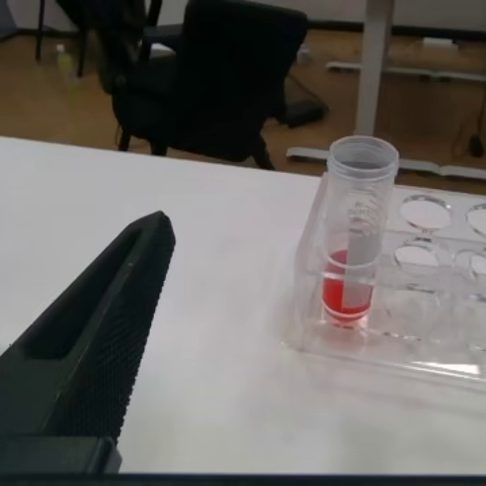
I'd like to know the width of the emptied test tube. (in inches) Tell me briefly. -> Looks like 1.1 inches.
